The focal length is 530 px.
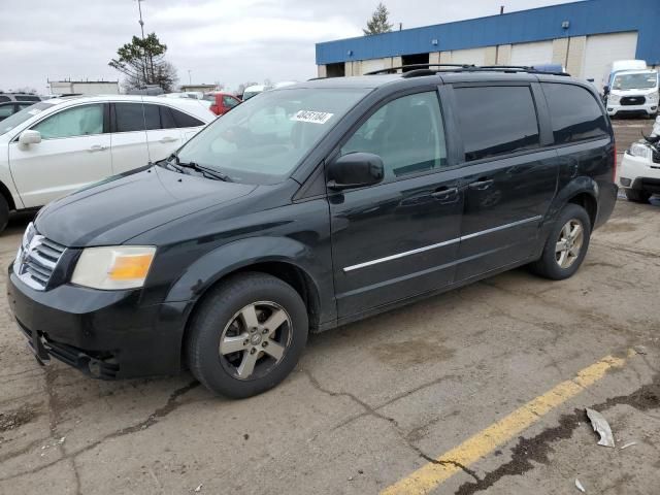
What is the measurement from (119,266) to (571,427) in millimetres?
2431

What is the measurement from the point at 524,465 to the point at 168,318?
1.84m

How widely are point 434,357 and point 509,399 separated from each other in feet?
2.01

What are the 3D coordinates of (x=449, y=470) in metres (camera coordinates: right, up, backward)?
(0.55, -1.03, -2.47)

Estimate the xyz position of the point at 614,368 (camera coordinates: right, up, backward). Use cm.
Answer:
(179, -76, -336)

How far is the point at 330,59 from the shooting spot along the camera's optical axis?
5269 cm

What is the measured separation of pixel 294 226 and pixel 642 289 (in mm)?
3421

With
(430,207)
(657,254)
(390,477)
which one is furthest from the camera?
(657,254)

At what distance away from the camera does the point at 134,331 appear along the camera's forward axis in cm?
260

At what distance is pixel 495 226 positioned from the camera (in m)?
4.00

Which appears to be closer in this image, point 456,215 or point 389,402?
point 389,402

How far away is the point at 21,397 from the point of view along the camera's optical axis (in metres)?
3.08

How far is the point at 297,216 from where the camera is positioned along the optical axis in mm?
3000

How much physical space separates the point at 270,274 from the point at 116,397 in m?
1.14

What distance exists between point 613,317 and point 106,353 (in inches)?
142

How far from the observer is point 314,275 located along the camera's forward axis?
3.10 m

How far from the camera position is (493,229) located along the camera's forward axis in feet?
13.1

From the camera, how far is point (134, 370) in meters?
2.69

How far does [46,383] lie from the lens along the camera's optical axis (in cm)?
323

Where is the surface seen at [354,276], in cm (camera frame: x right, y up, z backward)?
(15, -18, -330)

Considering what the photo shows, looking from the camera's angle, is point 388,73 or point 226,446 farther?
point 388,73

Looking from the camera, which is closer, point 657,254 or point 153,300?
point 153,300

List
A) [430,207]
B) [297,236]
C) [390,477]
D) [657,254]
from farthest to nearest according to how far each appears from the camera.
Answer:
1. [657,254]
2. [430,207]
3. [297,236]
4. [390,477]
